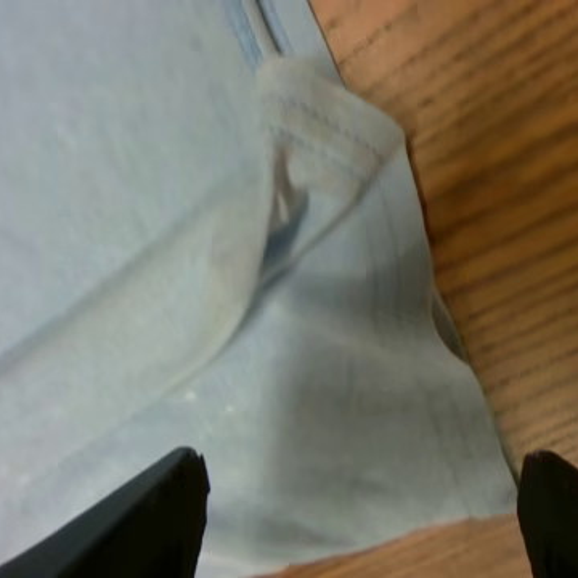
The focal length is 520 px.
- The gripper must shift which way to line up with the cloth at (143, 289), left or right?
= left
- how far do the fingers have to go forward to get to the cloth at (143, 289)
(in cm)
= 7.1
- I'm the arm. In my wrist camera, how far is the cloth at (143, 289) above or below where I'm pointing in cm? Use signs: + is down.
= -0.5
